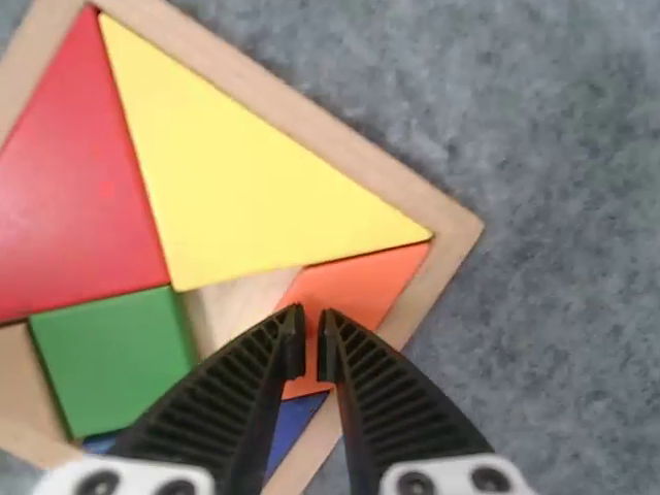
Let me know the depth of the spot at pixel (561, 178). 134 millimeters.
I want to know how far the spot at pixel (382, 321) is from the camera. 126 millimeters or so.
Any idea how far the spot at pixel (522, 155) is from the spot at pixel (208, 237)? 89 millimeters
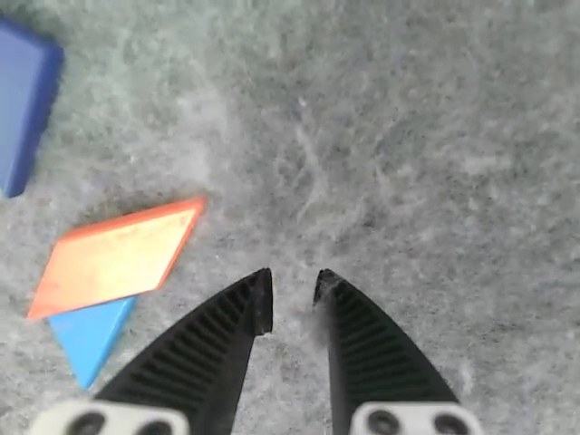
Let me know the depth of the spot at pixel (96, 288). 133 millimeters.
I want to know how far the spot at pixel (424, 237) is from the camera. 132 millimeters or so.
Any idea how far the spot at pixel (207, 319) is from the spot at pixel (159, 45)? 78 millimeters
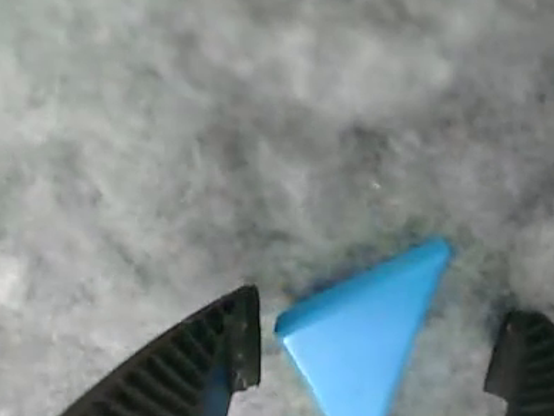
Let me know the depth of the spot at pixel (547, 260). 109 millimeters.
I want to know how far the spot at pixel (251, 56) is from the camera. 106 millimeters or so.
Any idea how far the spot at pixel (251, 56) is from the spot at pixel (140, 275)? 47 millimeters
